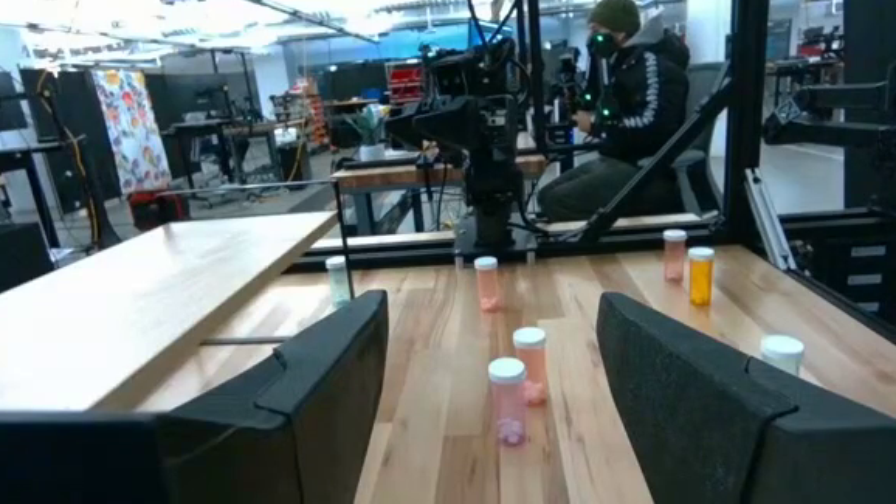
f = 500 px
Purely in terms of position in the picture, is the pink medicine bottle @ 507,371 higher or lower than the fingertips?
In the picture, the pink medicine bottle @ 507,371 appears lower than the fingertips.
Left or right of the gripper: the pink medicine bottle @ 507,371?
I'd say right.
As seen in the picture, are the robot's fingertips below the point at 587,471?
No.
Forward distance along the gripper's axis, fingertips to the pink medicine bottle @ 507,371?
Roughly 20.7cm ahead of the tips.
